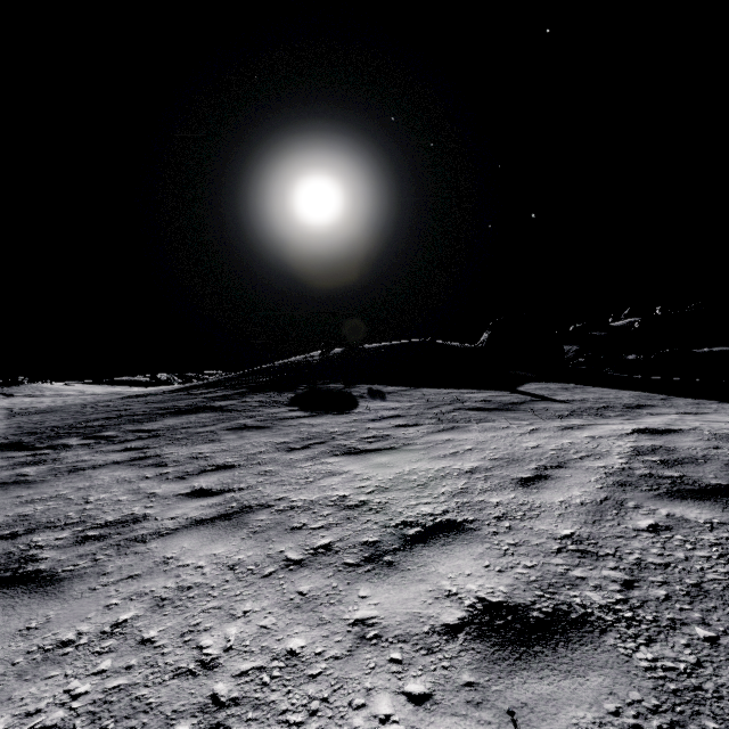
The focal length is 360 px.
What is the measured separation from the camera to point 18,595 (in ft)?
9.00

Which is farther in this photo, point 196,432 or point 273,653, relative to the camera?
point 196,432

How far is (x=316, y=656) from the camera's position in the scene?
1.73 metres

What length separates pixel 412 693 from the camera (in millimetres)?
1467

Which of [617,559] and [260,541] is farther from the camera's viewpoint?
[260,541]

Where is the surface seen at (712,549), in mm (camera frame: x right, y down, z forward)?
(2100, 1117, 2199)

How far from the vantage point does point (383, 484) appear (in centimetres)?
404

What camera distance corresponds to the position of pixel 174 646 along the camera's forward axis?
1939 mm

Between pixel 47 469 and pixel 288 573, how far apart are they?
22.0 ft

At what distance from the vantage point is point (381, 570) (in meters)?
2.38

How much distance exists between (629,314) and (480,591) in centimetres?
8971

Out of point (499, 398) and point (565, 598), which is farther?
point (499, 398)

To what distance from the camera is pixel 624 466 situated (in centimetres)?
357

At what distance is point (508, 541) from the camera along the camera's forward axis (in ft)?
8.18

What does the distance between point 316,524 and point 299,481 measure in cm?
151

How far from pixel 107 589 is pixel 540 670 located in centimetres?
284

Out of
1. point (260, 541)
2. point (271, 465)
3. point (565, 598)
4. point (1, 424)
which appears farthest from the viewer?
point (1, 424)

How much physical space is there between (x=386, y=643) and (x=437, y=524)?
125cm

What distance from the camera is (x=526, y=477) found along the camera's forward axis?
3623 millimetres

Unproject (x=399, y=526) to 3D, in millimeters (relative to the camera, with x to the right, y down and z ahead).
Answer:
(282, 1317, 2957)

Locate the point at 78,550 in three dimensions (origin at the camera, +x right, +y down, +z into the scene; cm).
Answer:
(-270, 175, 343)

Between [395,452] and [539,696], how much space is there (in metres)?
4.05

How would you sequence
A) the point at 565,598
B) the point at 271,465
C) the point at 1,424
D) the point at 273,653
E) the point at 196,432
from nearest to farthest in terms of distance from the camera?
the point at 273,653
the point at 565,598
the point at 271,465
the point at 196,432
the point at 1,424
